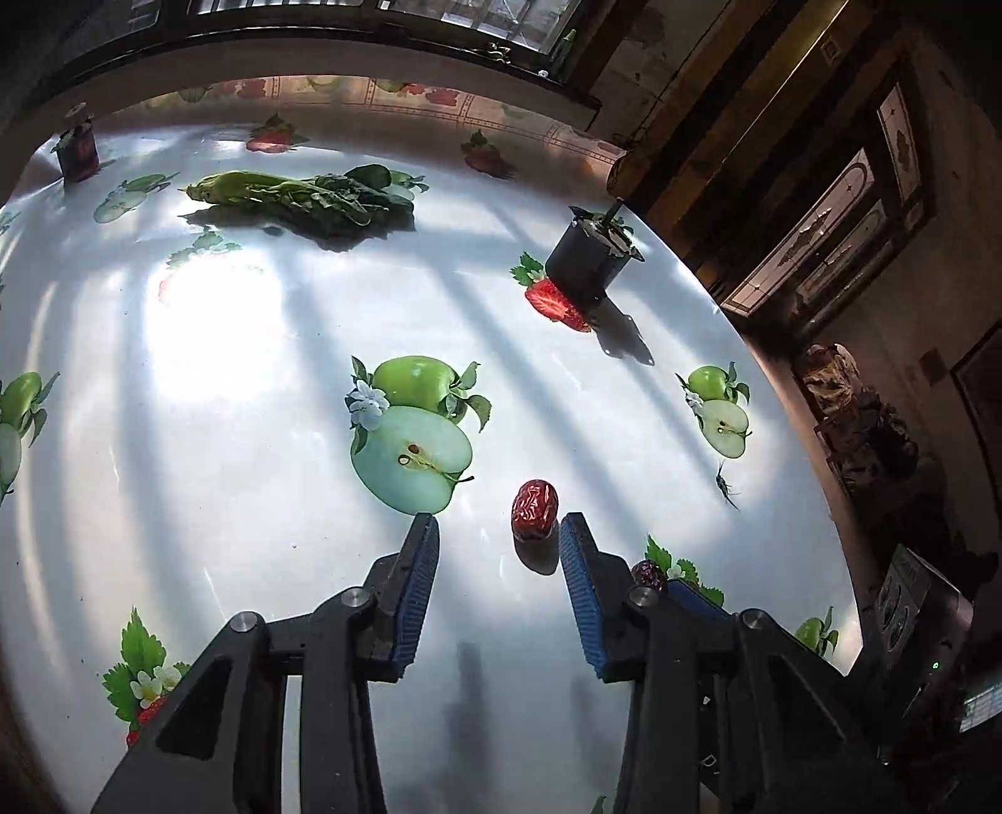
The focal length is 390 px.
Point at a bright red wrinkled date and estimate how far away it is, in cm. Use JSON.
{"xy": [533, 510], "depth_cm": 16.9}
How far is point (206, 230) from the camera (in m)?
0.193
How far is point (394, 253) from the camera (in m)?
0.249
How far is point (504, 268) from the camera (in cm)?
28.9
